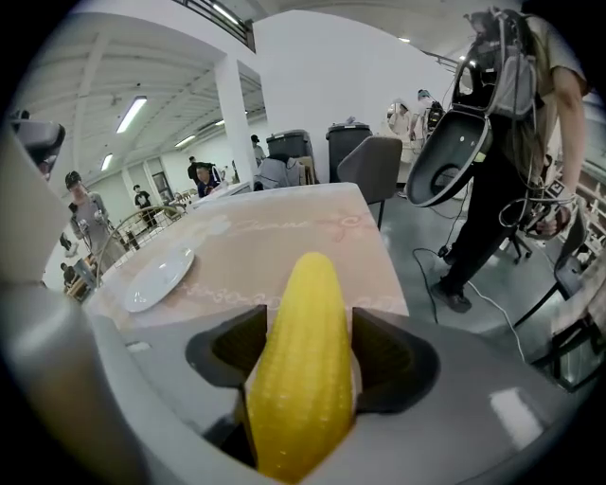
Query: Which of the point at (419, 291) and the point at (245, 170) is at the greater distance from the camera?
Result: point at (245, 170)
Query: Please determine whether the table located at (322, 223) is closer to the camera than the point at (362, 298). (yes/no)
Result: No.
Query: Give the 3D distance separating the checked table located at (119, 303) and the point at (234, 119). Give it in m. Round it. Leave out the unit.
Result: No checked table visible.
